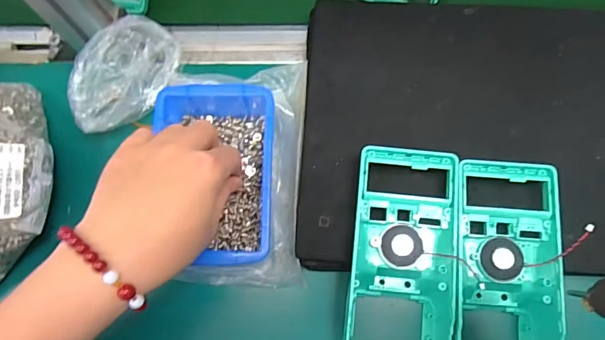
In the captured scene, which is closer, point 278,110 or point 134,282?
point 134,282

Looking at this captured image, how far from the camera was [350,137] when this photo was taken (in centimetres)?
36.4

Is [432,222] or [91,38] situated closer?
[432,222]

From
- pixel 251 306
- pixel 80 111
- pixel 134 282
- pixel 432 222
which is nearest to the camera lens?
pixel 134 282

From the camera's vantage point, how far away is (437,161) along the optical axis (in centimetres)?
33.6

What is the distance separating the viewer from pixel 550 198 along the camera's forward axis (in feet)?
1.046

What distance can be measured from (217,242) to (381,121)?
180mm

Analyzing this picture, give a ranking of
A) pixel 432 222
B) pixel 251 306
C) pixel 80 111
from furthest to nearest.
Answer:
pixel 251 306, pixel 80 111, pixel 432 222

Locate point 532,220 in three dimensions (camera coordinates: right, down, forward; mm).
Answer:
(186, 41, 318)

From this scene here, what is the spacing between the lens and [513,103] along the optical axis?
1.217ft

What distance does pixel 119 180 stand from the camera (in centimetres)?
27.1

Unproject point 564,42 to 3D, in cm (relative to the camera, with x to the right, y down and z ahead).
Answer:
(24.4, -11.8, 37.6)

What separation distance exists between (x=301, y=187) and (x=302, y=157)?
1.07 inches

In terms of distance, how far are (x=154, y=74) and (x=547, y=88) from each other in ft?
1.176

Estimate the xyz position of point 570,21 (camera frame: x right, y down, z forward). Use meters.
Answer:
(0.250, -0.137, 0.376)

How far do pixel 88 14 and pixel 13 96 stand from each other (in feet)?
0.333

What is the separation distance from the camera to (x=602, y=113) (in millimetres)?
345

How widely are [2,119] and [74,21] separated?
99mm

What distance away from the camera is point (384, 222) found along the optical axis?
0.329 meters

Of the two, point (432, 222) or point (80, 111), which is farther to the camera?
point (80, 111)

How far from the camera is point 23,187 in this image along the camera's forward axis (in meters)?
0.329

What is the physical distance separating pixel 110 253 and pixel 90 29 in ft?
0.740

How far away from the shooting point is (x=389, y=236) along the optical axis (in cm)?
32.9
